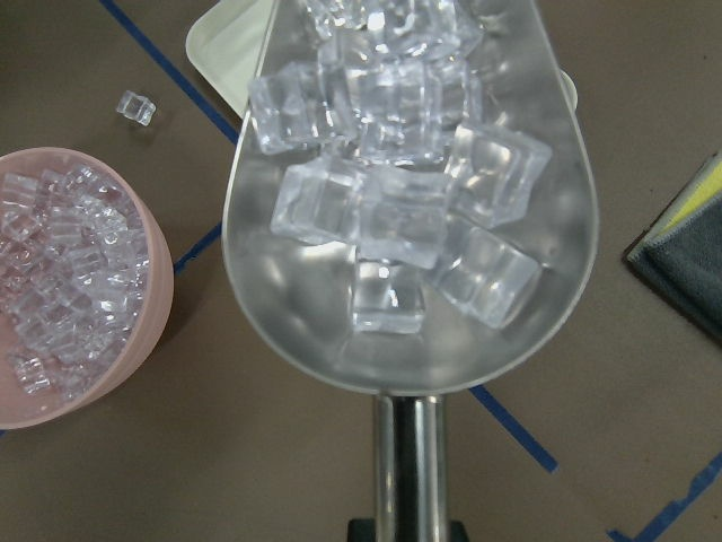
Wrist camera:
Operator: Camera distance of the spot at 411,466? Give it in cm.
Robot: 11.6 centimetres
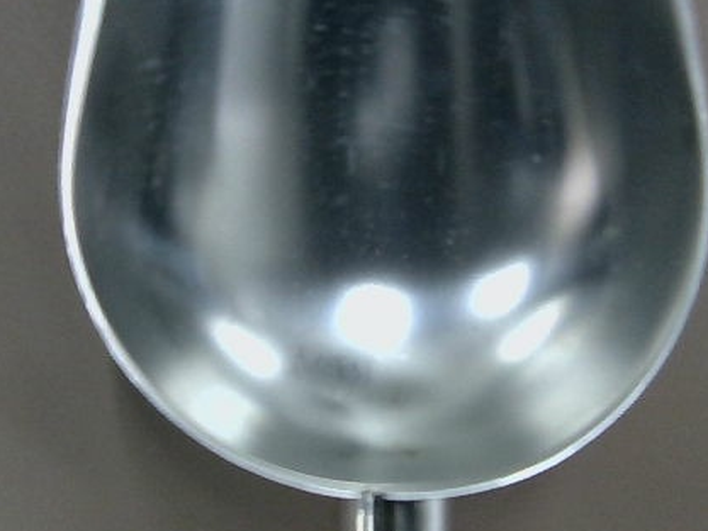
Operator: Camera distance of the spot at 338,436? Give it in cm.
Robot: 13.8 centimetres
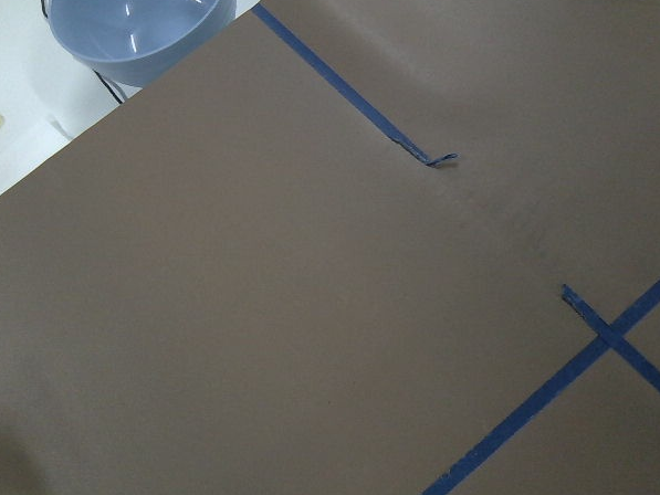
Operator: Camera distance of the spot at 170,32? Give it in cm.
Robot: 56.2 centimetres
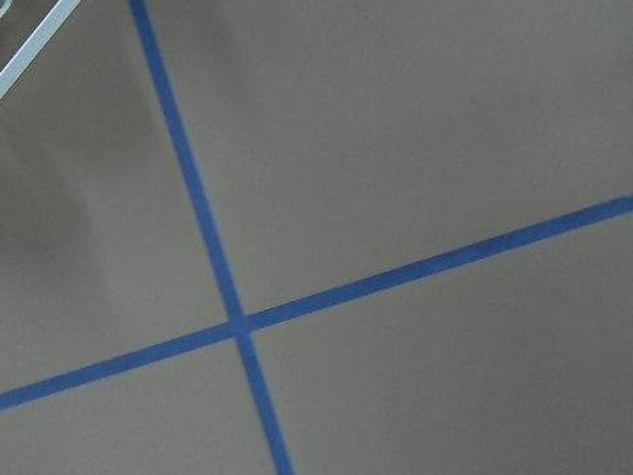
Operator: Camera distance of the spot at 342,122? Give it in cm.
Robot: 36.3 centimetres
